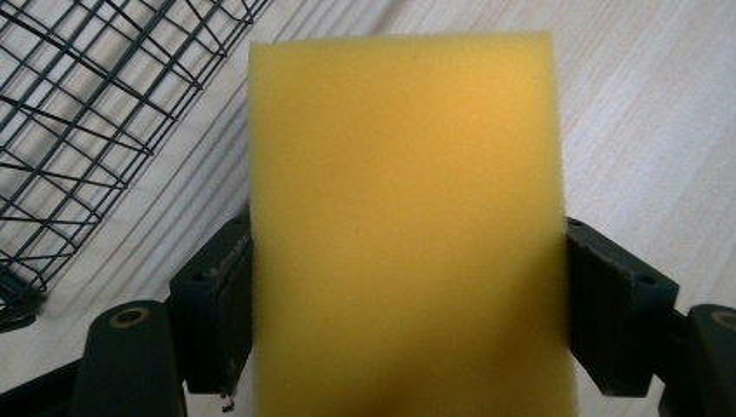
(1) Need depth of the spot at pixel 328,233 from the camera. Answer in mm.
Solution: 81mm
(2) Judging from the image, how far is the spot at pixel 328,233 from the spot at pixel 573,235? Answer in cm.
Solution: 5.4cm
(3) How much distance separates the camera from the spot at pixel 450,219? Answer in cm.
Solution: 8.0cm
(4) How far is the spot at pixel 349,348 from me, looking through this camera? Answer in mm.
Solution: 80mm
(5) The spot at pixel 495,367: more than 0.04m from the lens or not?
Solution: yes
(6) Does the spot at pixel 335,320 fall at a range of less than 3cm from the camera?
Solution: no
